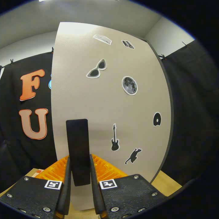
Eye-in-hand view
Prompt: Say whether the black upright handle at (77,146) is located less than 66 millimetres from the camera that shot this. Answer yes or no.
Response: no

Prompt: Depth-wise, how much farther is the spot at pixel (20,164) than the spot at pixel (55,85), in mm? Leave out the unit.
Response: 381

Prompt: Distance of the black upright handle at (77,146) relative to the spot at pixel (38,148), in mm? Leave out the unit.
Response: 802

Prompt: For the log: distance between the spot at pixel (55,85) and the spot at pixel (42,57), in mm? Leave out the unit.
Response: 915

